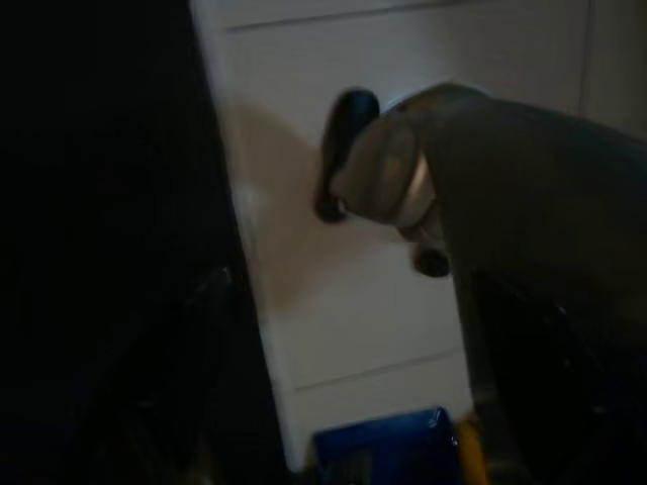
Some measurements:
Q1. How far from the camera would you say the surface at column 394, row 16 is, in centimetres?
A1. 55.0 centimetres

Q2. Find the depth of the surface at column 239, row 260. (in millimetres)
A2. 599 millimetres

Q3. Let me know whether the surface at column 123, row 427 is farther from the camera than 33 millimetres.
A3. yep

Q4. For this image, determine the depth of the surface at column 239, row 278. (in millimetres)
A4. 622 millimetres

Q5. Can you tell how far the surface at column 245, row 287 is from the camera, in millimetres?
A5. 632 millimetres

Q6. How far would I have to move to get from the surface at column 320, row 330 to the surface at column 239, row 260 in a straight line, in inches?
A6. 7.0 inches

